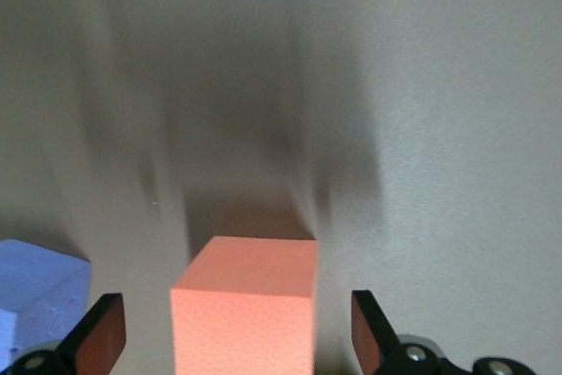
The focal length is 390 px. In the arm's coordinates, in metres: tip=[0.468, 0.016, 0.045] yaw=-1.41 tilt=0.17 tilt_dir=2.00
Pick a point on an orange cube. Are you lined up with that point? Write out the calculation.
Orange cube: pixel (241, 323)
Spot straight below the gripper: (238, 296)
Error right in the picture ~ 0.003 m
Error up in the picture ~ -0.010 m
Picture right, in the arm's axes = (cos(yaw), sin(yaw)) = (cos(-1.41), sin(-1.41)) = (0.160, -0.987)
Picture up, in the arm's axes = (-sin(yaw), cos(yaw)) = (0.987, 0.160)
Move = error right * picture right + error up * picture up = 0.003 * (0.160, -0.987) + (-0.010) * (0.987, 0.160) = (-0.009, -0.005) m
Goal = tip + move = (0.468, 0.016) + (-0.009, -0.005) = (0.459, 0.011) m
Length of the move = sqrt((-0.009)**2 + (-0.005)**2) = 0.010 m
Lined up (within 0.02 m)? 0.010 < 0.02, so yes
